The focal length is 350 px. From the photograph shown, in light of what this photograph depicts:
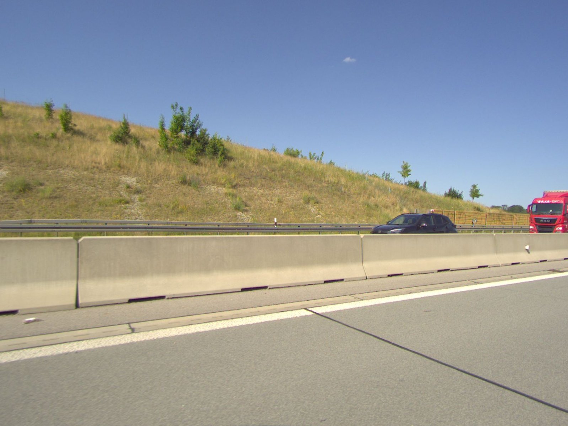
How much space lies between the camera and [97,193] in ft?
76.9

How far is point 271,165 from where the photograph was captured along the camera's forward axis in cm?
3840

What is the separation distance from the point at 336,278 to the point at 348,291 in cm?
108

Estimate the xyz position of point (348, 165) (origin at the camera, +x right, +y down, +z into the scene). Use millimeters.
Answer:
(8576, -6089, 46951)

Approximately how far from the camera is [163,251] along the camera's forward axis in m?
5.93

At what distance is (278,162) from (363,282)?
108ft

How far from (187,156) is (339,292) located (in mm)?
28876

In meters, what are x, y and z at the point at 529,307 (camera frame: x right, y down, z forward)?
(4.11, 1.52, 6.01)

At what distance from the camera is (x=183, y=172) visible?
28850 mm

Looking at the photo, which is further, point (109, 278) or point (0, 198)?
point (0, 198)

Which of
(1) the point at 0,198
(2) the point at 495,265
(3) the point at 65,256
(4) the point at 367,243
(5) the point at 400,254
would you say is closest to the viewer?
(3) the point at 65,256

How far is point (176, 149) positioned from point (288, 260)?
1143 inches

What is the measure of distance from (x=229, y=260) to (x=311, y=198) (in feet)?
91.3

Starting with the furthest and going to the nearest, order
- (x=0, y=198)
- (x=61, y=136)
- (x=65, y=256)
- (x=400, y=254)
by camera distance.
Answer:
(x=61, y=136) → (x=0, y=198) → (x=400, y=254) → (x=65, y=256)

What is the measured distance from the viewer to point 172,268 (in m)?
5.98

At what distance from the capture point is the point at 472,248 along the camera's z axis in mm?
11159

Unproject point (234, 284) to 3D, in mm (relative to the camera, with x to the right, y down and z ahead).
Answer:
(-942, 1297, 6554)

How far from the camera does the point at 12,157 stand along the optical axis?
77.9 feet

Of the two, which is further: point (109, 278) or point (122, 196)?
point (122, 196)

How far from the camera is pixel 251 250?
686cm

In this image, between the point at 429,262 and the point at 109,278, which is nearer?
the point at 109,278

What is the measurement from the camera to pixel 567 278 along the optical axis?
29.8ft

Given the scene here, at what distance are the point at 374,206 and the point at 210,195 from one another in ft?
60.4
